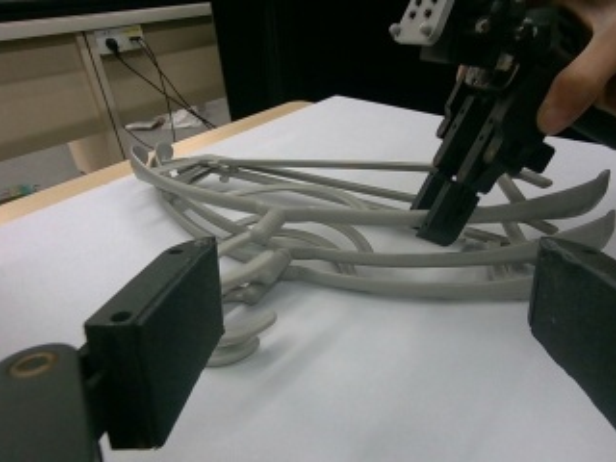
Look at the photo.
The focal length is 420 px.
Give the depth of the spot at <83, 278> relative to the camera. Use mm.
Its depth is about 335 millimeters.
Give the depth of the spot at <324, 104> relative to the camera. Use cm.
It's roughly 65.8 centimeters from the lens.
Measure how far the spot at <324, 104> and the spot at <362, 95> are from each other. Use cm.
That's roughly 65.4 centimeters.
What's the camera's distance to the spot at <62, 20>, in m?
Maybe 1.372 meters.
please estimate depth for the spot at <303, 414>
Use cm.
Its depth is about 22.2 centimeters.
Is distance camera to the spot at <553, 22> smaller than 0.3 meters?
Yes
